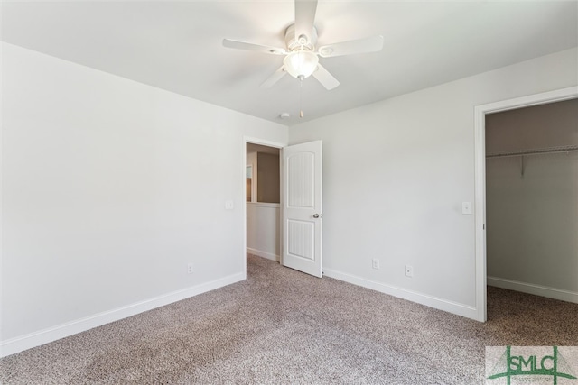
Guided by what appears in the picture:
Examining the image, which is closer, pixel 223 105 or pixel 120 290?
pixel 120 290

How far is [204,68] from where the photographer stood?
221 centimetres

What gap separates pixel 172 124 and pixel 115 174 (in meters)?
0.79

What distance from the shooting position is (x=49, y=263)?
1.99 m

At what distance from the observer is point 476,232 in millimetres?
2295

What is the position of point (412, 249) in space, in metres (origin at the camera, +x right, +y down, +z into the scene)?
(1.38, 0.64, 2.72)

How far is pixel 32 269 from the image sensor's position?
1.92 meters

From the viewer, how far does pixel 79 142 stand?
6.99 feet

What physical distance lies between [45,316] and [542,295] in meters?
5.00

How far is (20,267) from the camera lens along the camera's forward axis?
1868 mm

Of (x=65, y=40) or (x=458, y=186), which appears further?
(x=458, y=186)

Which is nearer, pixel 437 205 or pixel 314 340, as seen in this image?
pixel 314 340

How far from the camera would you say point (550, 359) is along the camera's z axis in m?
1.72

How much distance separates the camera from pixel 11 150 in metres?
1.84

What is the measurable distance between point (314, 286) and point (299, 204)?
3.94 ft

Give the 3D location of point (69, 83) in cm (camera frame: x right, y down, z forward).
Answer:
(-188, -94, 209)

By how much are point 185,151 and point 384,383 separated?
2.78 metres

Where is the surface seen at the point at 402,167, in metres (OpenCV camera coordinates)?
(1.31, -0.29, 2.80)

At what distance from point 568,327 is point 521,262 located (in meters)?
1.03

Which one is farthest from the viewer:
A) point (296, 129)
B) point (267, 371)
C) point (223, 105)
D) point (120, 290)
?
point (296, 129)

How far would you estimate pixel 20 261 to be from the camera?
1.87 metres

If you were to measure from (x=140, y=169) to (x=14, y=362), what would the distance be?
1680mm

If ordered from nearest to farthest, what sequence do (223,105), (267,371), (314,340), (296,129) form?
1. (267,371)
2. (314,340)
3. (223,105)
4. (296,129)
